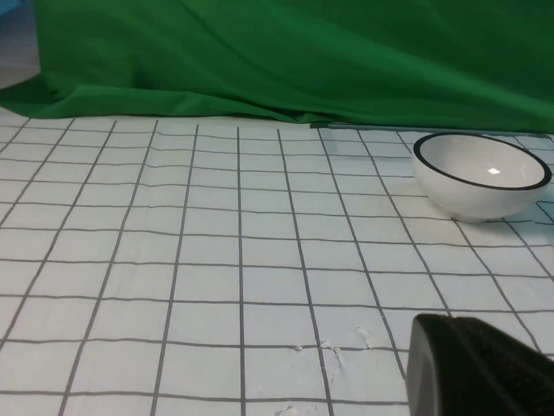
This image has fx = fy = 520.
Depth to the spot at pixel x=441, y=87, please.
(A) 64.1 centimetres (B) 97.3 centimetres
(A)
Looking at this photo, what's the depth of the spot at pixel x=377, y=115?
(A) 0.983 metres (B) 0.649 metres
(B)
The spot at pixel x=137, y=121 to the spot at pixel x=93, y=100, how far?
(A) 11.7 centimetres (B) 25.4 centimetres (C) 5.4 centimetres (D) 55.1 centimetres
(C)
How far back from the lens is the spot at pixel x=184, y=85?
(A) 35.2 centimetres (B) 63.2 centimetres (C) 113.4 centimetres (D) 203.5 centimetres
(B)
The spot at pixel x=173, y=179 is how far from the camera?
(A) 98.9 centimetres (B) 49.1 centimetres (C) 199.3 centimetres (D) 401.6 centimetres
(B)
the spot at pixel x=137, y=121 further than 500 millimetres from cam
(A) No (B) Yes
(B)
